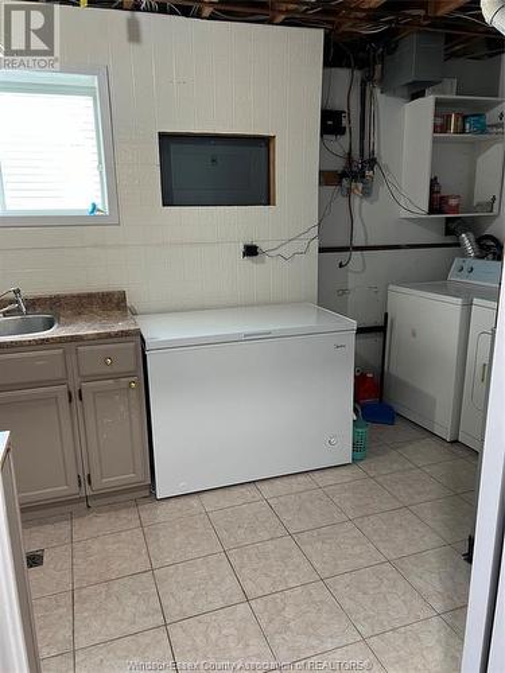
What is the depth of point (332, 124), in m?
3.129
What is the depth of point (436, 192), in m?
3.402
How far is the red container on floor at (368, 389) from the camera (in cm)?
353.1
